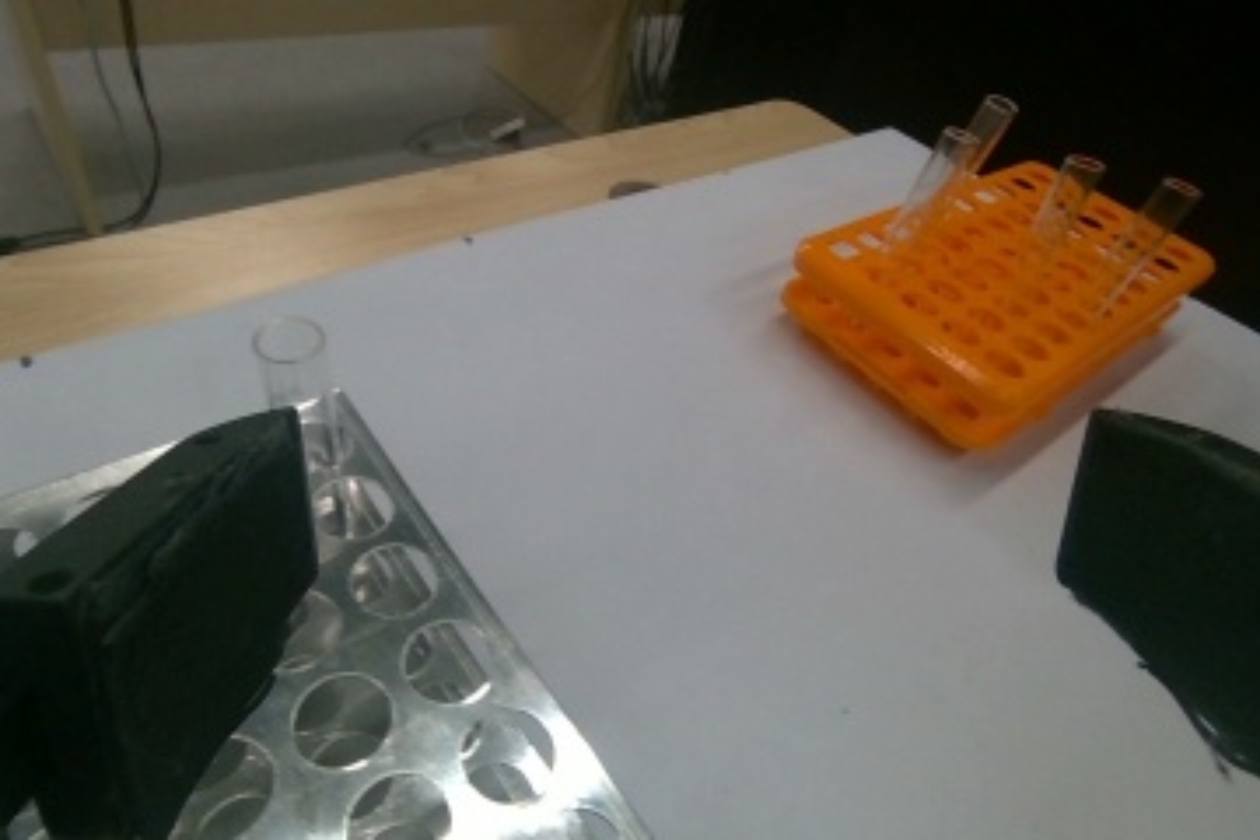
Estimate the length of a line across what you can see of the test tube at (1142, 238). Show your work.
Actual span ≈ 5.8 cm
Endpoints: (1107, 283), (1185, 184)
Span in pixels = √((1185 − 1107)² + (283 − 184)²) = 126 px
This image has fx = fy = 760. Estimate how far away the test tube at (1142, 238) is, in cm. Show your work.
Distance from the camera = focal length × actual span / span in pixels = 760 × 5.8 / 126 = 35.0 cm
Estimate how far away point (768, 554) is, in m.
0.285
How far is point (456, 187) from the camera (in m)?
0.468
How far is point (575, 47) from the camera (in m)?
1.789
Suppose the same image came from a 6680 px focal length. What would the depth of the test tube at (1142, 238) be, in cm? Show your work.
Distance from the camera = focal length × actual span / span in pixels = 6680 × 5.8 / 126 = 307.5 cm
